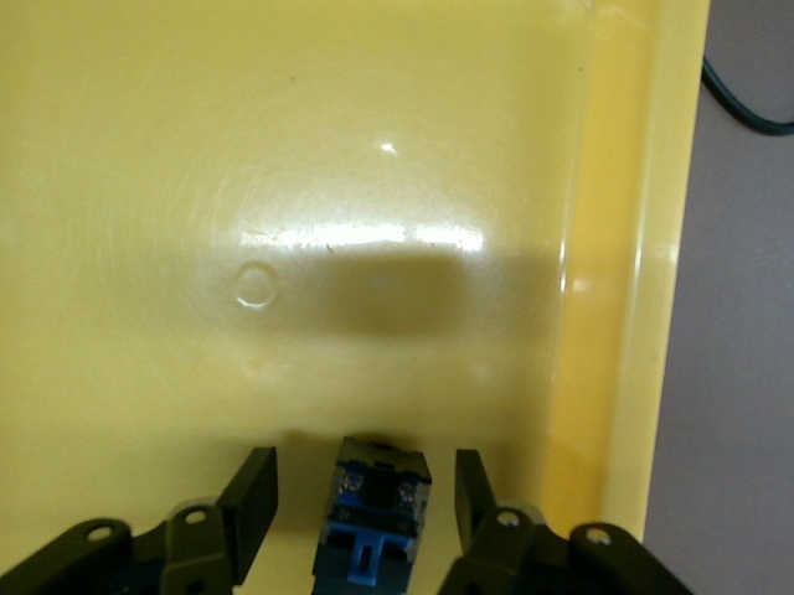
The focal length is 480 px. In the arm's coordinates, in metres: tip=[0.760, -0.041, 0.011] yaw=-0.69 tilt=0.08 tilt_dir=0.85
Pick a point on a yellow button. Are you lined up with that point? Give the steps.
Yellow button: at (371, 515)
Going straight down, the gripper lands at: (368, 474)
Error right in the image: about 0.002 m
Error up in the image: about -0.004 m
Image right, in the arm's axes = (cos(yaw), sin(yaw)) = (cos(-0.69), sin(-0.69)) = (0.771, -0.637)
Image up, in the arm's axes = (-sin(yaw), cos(yaw)) = (0.637, 0.771)
Move = error right * image right + error up * image up = 0.002 * (0.771, -0.637) + (-0.004) * (0.637, 0.771) = (-0.001, -0.004) m
Goal = tip + move = (0.760, -0.041) + (-0.001, -0.004) = (0.759, -0.045) m
Distance to move = sqrt((-0.001)^2 + (-0.004)^2) = 0.004 m
Lined up (within 0.02 m)? 0.004 < 0.02, so yes
